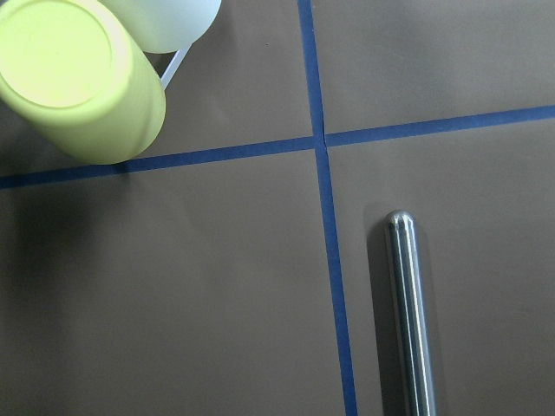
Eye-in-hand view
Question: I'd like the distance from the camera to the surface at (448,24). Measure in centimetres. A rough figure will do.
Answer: Roughly 30 centimetres.

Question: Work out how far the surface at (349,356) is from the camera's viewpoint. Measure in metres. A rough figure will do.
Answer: 0.33 metres, roughly.

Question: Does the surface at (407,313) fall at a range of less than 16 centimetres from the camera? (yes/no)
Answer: no

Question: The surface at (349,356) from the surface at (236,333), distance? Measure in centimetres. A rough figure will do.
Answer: Around 9 centimetres.

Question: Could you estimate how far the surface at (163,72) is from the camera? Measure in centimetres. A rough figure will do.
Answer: It's roughly 31 centimetres from the lens.

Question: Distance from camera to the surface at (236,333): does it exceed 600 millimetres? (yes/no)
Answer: no

